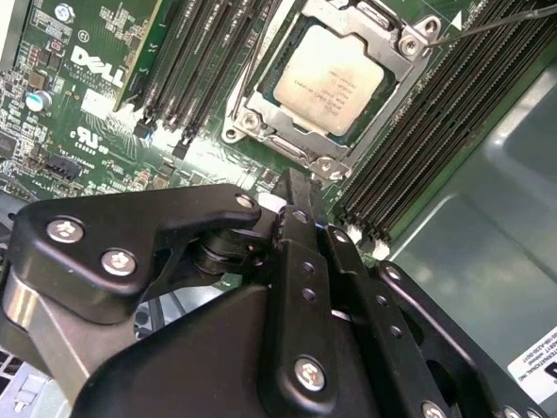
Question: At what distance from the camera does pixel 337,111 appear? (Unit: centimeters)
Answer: 18.9 cm

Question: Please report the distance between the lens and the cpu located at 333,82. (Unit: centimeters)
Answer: 18.2 cm

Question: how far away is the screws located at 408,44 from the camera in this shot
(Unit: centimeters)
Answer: 18.0 cm

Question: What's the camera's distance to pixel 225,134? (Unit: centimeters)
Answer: 19.8 cm

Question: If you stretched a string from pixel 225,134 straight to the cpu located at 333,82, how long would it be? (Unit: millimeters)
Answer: 61 mm

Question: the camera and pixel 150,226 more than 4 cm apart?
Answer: yes

